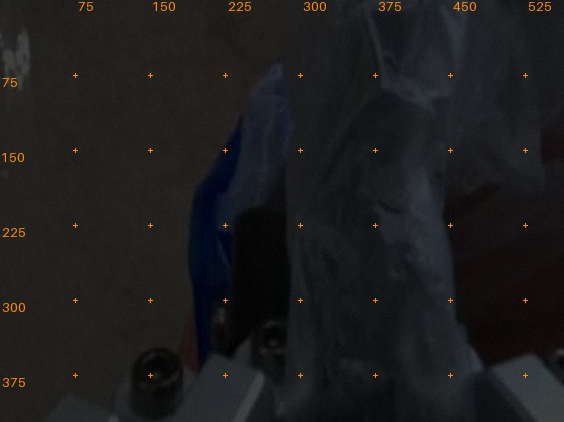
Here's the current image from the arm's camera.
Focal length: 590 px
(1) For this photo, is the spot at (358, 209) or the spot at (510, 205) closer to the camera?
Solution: spot at (358, 209)
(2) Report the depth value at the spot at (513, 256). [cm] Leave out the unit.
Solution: 18.6
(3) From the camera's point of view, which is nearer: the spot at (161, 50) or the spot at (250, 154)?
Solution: spot at (250, 154)
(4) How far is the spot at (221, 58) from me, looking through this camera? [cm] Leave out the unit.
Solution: 59.3
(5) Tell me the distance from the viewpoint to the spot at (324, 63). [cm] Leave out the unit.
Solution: 11.1
